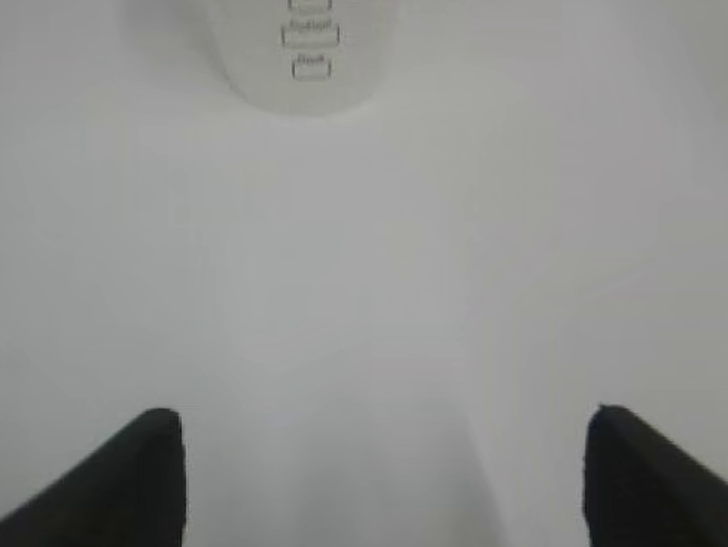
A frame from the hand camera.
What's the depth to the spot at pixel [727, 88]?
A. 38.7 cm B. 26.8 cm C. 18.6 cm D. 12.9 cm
B
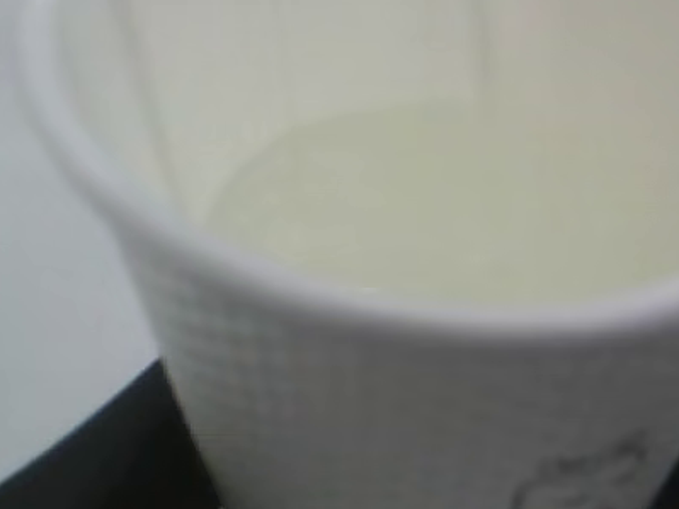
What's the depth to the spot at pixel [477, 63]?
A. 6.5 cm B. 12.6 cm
B
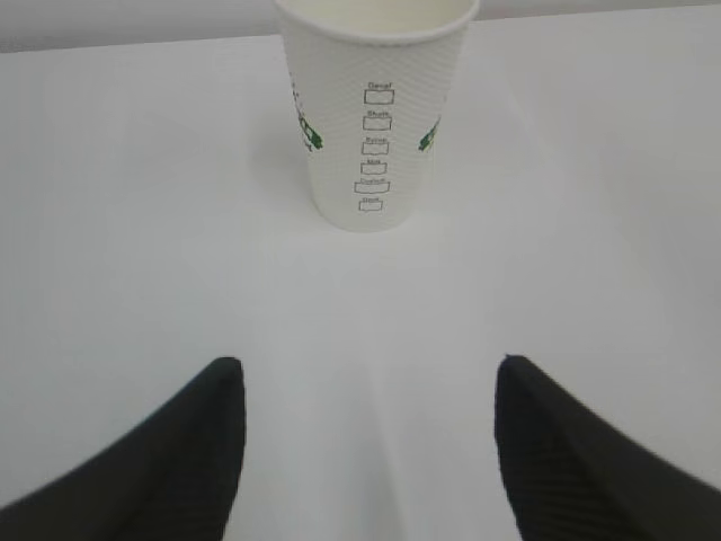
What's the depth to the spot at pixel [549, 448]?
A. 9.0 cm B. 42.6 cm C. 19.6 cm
A
